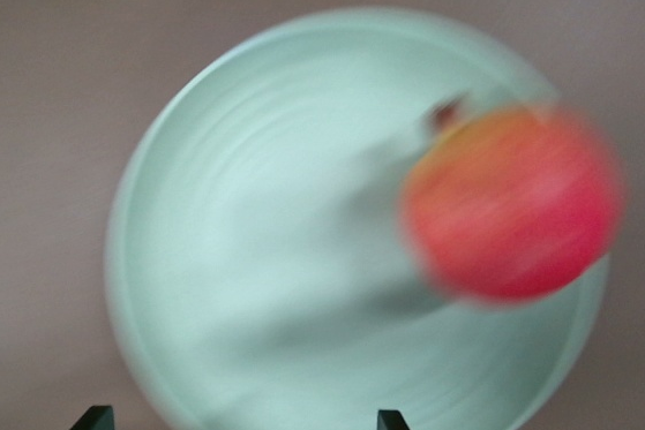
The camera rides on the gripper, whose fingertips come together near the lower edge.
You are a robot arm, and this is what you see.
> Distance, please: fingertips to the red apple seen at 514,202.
Around 121 mm, I'd say.
